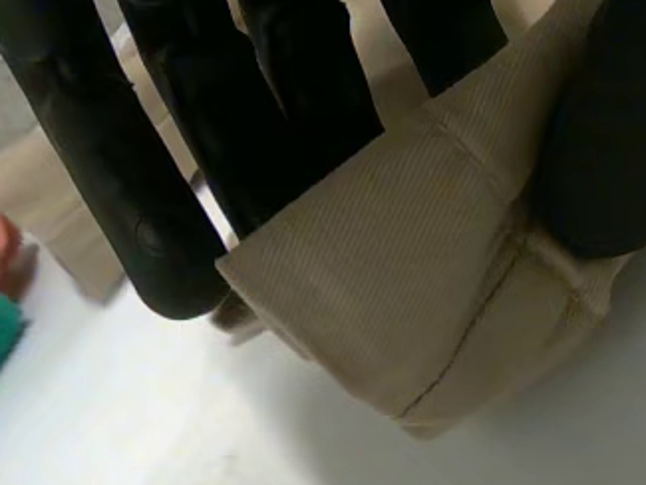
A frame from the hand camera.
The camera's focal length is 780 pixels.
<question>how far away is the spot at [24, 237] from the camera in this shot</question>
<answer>Estimated at 41.4 cm.</answer>
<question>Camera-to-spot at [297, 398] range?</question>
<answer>The spot at [297, 398] sits about 18.1 cm away.</answer>
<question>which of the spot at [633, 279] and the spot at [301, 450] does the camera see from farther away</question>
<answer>Probably the spot at [301, 450].</answer>
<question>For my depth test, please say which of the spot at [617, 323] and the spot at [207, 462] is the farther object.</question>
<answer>Probably the spot at [207, 462].</answer>
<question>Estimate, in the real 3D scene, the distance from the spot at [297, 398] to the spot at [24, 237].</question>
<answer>I'd say 27.8 cm.</answer>
